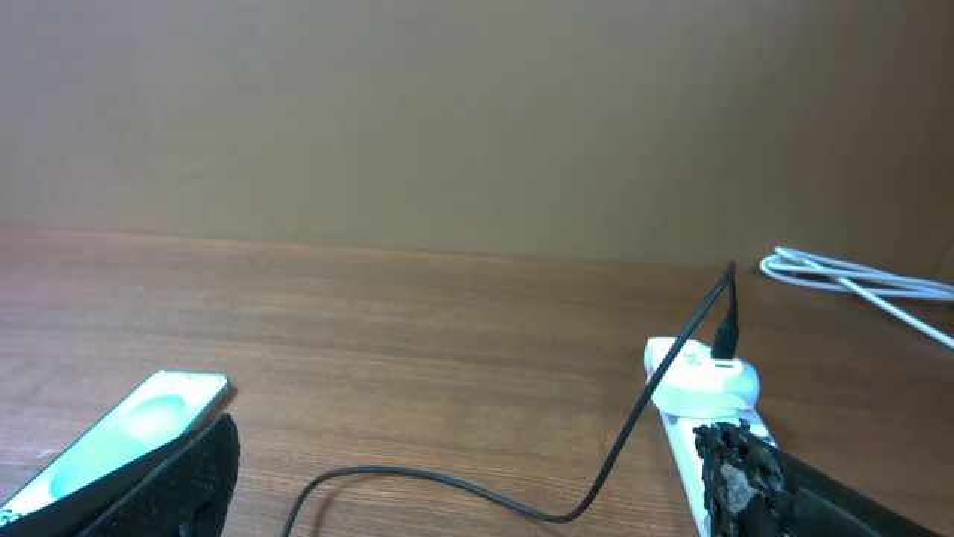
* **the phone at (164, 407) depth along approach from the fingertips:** 20.3 centimeters
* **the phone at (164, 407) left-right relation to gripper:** left
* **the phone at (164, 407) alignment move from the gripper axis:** left: 22.7 centimeters, down: 16.9 centimeters
